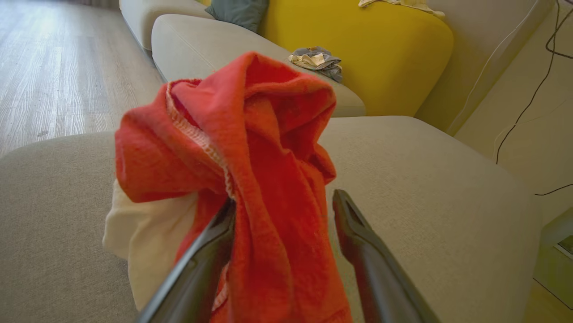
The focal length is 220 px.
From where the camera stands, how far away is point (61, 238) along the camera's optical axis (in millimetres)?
197

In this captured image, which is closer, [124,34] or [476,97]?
[476,97]

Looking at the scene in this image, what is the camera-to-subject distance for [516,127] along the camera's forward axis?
0.94 metres

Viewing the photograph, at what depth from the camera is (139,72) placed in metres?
1.28

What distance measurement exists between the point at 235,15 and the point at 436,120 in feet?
3.97

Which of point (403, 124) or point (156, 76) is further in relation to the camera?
point (156, 76)

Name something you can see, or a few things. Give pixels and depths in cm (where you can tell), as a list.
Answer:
- clothing [268,148]
- yellow cushion [358,54]: 89.9 cm

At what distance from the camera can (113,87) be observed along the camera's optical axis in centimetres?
108.9

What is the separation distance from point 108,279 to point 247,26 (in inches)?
54.93

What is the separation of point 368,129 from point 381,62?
0.46 m

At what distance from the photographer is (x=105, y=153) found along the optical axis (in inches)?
11.39

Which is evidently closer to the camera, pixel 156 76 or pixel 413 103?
pixel 413 103

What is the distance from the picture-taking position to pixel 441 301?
23.0 cm

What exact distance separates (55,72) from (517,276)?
5.796ft

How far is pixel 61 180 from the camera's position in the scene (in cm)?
24.4

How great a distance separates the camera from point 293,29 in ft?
3.72

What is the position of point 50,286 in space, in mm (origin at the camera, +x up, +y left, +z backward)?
(-99, 188, -168)

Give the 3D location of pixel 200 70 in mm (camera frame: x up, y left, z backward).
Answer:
(313, 292, -760)
